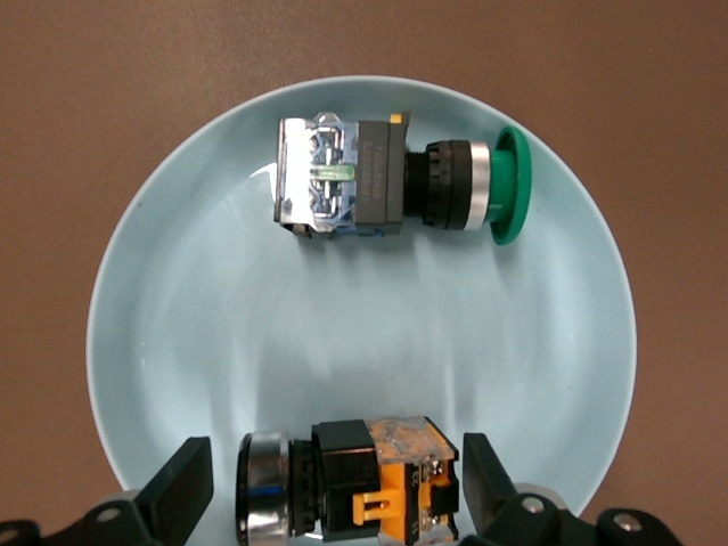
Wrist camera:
Q: please estimate depth for the spot at (475,47)
Report lengths in centimetres. No need to be exact. Digits only.
A: 17
Q: Compute the depth of the spot at (168,301) in camera coordinates. Report lengths in centimetres. No need to be exact. Digits only.
A: 16
Q: how far the spot at (64,161) from the spot at (157,196)
Report lengths in centimetres. No need to be exact. Digits only.
A: 5
Q: So how far away from us is the spot at (64,161) in this picture, in centimetres? No need to be exact. Digits only.
A: 17
Q: How far off is the spot at (157,196) from whoever took this picture, in centimetres? No need to be exact. Digits only.
A: 15
